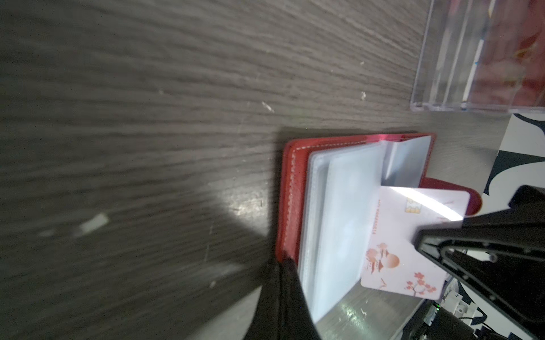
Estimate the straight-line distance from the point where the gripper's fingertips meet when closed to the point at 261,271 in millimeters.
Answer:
7

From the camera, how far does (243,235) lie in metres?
0.08

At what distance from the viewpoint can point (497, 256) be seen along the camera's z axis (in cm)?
11.8

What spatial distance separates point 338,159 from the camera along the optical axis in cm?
8.7

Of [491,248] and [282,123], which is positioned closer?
[282,123]

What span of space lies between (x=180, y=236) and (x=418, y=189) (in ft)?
0.43

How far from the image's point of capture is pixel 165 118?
0.05 m

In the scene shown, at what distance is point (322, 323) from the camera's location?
0.15 m

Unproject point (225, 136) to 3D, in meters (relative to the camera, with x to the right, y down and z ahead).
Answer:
(-0.018, -0.009, 0.065)

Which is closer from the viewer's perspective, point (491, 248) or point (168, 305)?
point (168, 305)

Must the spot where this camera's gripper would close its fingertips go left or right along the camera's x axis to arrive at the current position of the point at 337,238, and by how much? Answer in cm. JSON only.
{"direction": "right", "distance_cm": 3.4}

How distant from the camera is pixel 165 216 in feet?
0.20

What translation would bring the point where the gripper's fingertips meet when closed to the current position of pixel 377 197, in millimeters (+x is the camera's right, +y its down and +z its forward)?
(64, -31, 27)

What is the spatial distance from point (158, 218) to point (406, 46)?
150 mm

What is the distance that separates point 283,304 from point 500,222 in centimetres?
12.8

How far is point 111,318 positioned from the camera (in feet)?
0.20

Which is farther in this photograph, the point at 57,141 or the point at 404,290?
the point at 404,290

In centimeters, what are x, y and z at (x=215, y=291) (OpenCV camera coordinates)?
(-2.6, 5.1, 8.0)

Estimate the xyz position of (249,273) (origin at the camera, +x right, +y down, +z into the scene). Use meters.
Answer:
(-0.013, 0.048, 0.089)

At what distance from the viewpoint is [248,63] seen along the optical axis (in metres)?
0.06

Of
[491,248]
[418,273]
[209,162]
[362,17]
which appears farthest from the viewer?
[418,273]

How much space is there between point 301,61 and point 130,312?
10.2 centimetres

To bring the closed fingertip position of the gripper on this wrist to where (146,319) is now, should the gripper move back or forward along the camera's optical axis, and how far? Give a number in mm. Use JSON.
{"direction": "back", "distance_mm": 28}

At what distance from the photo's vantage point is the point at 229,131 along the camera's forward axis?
6.6cm

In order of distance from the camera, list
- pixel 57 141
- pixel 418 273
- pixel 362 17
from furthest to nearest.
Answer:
pixel 418 273 → pixel 362 17 → pixel 57 141

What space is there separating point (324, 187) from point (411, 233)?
84 mm
